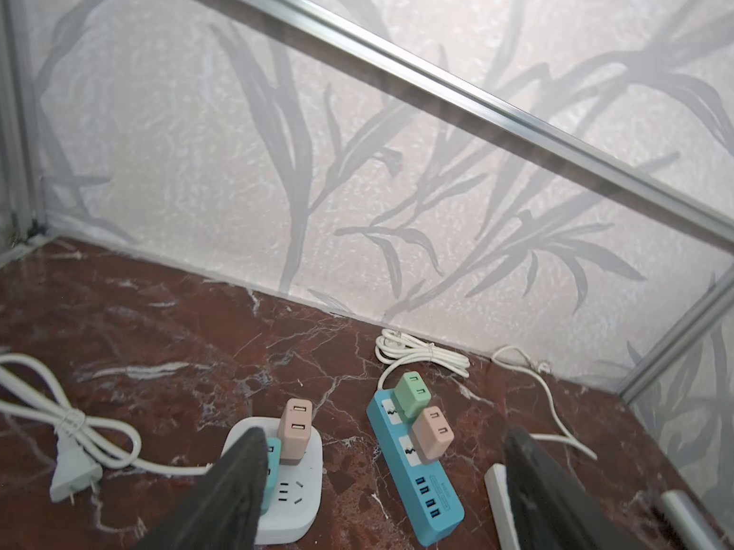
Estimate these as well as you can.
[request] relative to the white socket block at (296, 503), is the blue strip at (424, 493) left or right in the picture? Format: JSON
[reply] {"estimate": "right"}
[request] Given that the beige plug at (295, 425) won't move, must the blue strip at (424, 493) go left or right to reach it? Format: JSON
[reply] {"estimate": "left"}
